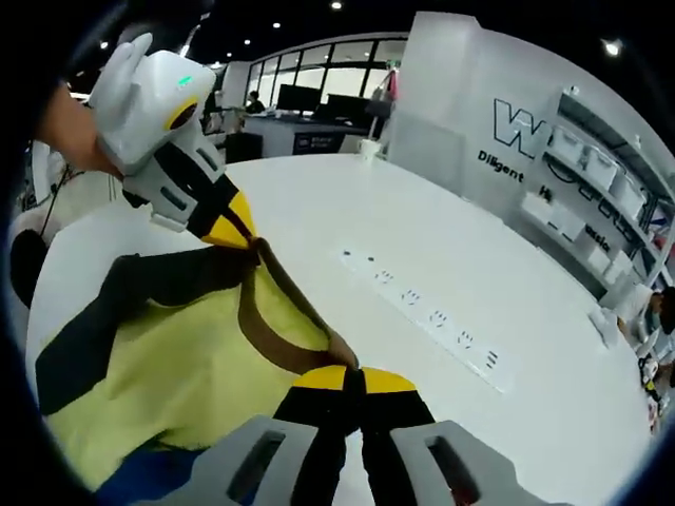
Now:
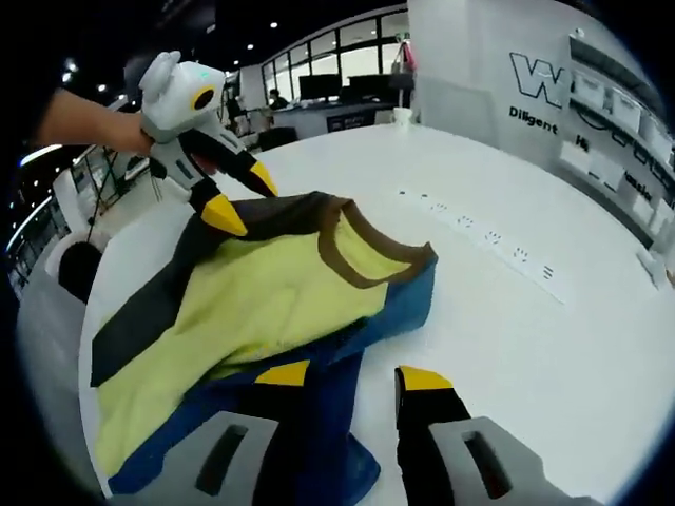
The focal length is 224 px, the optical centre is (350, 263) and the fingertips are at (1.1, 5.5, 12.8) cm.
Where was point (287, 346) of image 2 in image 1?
[211, 435]
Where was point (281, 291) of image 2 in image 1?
[204, 368]
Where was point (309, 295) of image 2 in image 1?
[231, 378]
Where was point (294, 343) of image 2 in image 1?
[217, 432]
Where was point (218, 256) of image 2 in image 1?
[143, 317]
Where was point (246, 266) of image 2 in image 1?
[170, 332]
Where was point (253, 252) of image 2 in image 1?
[177, 315]
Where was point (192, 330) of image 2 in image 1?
[120, 393]
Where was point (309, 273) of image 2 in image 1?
[232, 350]
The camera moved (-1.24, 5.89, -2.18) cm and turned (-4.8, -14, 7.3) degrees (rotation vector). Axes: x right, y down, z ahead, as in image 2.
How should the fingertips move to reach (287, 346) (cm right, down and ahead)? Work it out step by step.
Same point in image 1: (211, 435)
Lens distortion: too large to triangulate
Depth by eye ~ 13.4 cm
Right of the camera ~ -4.1 cm
Down from the camera ~ 5.4 cm
From the fingertips = (right, down, depth) - fingertips = (-4.1, 5.4, 13.4) - (1.1, 5.5, 12.8) = (-5.2, -0.1, 0.6) cm
Between the fingers? no
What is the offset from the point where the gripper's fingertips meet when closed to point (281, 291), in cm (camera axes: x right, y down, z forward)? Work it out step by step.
Same point in image 1: (204, 368)
Lens distortion: too large to triangulate
Depth by eye ~ 17.2 cm
Right of the camera ~ -5.5 cm
Down from the camera ~ 2.3 cm
From the fingertips = (right, down, depth) - fingertips = (-5.5, 2.3, 17.2) - (1.1, 5.5, 12.8) = (-6.6, -3.2, 4.4) cm
Between the fingers? no
